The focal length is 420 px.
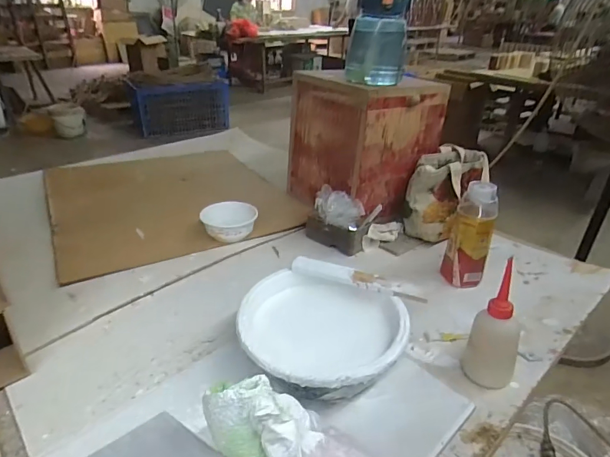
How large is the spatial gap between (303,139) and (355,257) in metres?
0.313

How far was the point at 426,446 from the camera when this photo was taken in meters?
0.473

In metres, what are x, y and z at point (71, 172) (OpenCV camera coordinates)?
(-0.654, -0.159, 1.153)

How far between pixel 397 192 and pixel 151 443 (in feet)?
2.497

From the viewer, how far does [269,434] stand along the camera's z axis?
26.4cm

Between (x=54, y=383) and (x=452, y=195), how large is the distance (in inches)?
30.20

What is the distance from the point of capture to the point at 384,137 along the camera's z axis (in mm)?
857

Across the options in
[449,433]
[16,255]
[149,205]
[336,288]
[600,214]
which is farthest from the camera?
[600,214]

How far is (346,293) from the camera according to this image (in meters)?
0.598

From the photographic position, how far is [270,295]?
0.603 metres

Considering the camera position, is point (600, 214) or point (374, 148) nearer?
point (374, 148)

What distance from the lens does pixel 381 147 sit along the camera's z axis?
2.825 feet

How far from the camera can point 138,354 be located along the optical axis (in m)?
0.601

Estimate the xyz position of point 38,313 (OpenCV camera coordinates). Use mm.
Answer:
(-413, 132, 637)

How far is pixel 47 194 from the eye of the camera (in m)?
1.024

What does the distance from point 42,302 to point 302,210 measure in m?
0.582

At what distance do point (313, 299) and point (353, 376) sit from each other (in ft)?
0.514

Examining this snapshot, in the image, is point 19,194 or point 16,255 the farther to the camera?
point 19,194

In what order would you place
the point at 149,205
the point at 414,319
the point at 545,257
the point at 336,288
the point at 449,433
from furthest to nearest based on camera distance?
the point at 149,205 > the point at 545,257 > the point at 414,319 > the point at 336,288 > the point at 449,433

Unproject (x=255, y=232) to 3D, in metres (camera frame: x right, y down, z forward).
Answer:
(-0.111, 0.009, 0.932)

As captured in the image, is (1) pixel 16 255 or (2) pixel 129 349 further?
(1) pixel 16 255

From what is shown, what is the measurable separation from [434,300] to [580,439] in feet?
2.571

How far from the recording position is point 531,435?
0.925 m
